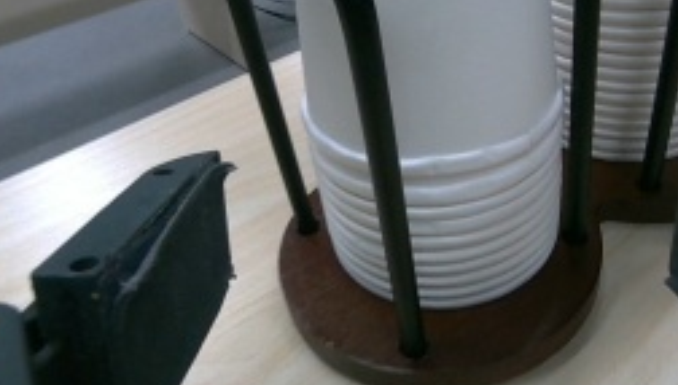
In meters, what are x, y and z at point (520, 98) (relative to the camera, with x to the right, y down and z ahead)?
(0.045, -0.023, 0.138)

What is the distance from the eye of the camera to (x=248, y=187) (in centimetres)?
25.6

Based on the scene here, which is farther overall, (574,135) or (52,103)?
(52,103)

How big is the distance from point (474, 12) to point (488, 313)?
8.7cm

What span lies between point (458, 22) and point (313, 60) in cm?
3.9

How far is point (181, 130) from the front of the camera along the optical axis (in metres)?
0.30

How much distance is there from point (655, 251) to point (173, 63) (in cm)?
183.3

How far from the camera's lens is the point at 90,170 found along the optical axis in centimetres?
28.7

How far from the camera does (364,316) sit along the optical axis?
0.18 m

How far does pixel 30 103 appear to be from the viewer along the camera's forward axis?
1.80m

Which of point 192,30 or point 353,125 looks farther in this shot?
point 192,30

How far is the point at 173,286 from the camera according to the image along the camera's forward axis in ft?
0.26

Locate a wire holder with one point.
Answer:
(439,321)

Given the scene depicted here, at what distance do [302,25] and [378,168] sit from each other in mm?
45

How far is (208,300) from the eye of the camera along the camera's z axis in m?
0.09

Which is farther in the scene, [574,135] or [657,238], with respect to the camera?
[657,238]

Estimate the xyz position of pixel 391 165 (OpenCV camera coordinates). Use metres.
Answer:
(0.011, -0.006, 0.120)

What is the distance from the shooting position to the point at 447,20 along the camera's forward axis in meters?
0.12
